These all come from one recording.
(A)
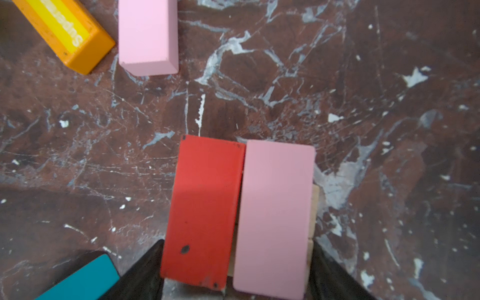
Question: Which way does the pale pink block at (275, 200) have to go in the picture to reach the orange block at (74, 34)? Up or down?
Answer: up

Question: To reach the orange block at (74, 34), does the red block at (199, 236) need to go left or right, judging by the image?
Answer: left

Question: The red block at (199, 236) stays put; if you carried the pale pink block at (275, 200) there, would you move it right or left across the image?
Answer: left

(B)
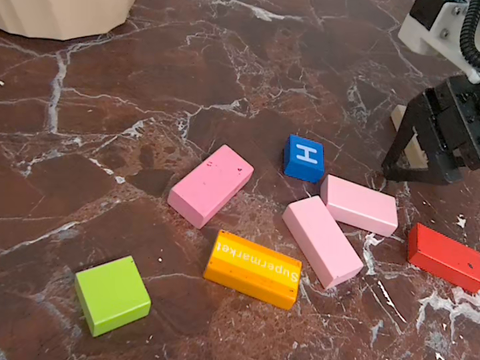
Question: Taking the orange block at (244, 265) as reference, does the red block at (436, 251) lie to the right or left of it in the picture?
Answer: right

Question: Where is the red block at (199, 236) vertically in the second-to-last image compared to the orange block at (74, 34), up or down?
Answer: down

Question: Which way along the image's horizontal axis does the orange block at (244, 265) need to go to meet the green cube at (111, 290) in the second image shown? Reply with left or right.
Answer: left

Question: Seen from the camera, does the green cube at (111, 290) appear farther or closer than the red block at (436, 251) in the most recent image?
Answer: closer

